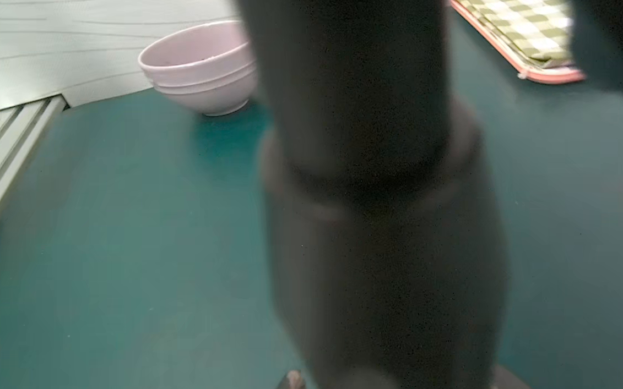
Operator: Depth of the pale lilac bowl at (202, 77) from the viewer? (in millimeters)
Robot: It's 375 millimeters away.
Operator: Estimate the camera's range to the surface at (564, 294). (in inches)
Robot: About 7.1 inches.
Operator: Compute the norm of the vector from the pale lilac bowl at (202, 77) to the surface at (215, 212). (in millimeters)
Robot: It's about 141 millimeters.
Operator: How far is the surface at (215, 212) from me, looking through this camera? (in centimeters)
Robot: Somewhere near 30.2 centimeters.
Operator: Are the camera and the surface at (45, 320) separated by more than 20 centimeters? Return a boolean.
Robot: true
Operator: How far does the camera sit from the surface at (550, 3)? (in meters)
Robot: 0.444 meters or so.
